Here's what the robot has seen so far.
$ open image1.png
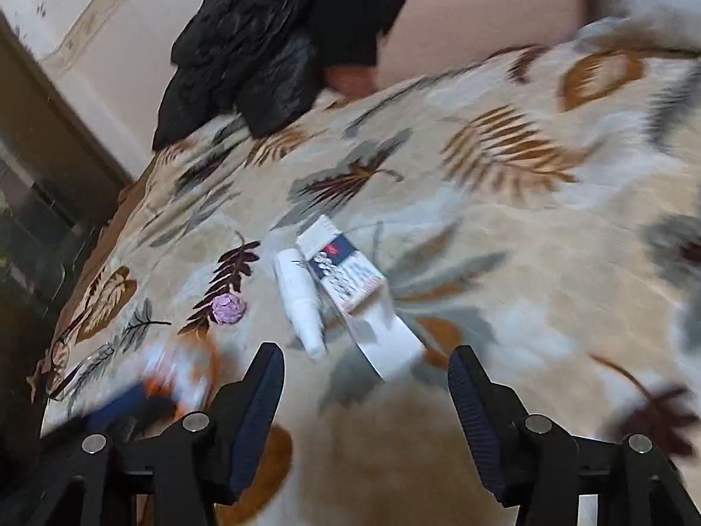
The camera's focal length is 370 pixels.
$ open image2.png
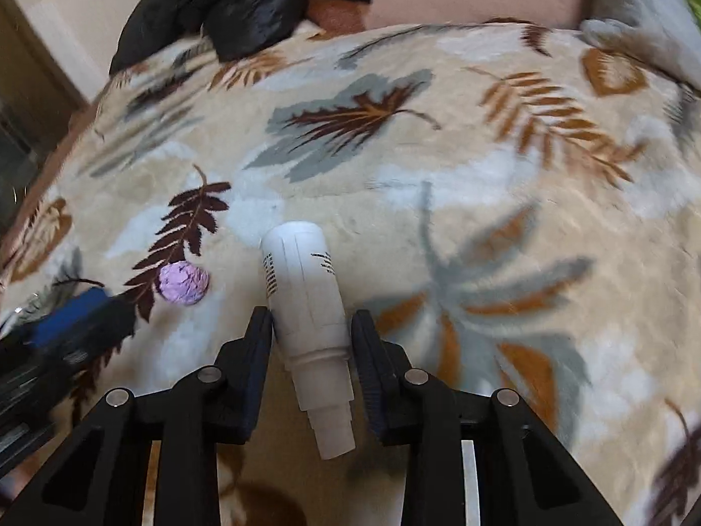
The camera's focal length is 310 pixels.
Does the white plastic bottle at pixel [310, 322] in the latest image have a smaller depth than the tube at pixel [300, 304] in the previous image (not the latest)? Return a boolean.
True
